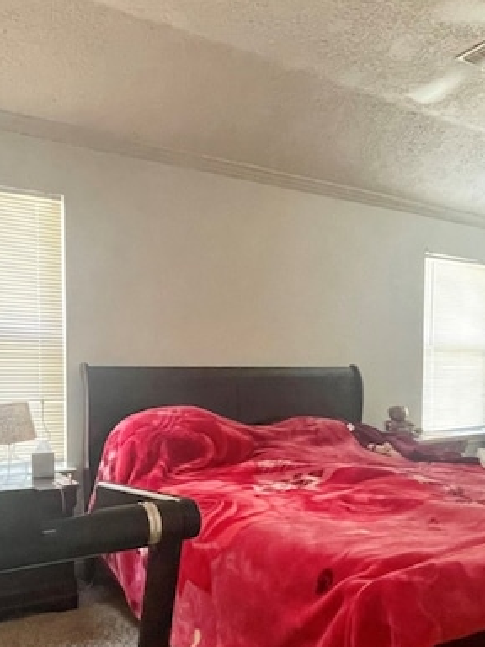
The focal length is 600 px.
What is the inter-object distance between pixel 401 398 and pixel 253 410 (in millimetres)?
1564

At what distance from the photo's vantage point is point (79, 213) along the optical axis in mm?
3616

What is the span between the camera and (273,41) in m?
3.14

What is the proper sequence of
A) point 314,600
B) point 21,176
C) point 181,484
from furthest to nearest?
point 21,176 > point 181,484 > point 314,600

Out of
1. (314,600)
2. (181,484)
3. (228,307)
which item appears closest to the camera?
(314,600)

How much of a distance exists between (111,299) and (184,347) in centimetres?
57

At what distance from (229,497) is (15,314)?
1730mm

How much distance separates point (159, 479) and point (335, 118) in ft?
8.26

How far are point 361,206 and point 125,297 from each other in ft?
7.04

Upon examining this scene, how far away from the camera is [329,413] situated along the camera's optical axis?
4.41m

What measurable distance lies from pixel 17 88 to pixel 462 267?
12.9ft

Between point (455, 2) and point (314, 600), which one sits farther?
point (455, 2)

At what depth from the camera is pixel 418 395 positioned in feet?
16.7

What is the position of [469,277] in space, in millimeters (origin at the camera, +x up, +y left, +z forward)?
(371, -2040, 5546)

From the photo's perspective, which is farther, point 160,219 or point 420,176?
point 420,176

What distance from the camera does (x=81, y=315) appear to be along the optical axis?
11.7 ft

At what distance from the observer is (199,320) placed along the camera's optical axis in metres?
3.99

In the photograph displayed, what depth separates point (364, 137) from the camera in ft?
13.8

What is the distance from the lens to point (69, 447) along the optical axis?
347 centimetres

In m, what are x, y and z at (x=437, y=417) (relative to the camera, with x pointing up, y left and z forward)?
(-0.86, -1.71, 5.25)

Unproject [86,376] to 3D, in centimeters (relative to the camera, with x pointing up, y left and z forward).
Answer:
(-33, 92, 347)

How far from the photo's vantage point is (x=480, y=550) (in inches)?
67.1

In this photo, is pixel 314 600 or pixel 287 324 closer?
pixel 314 600
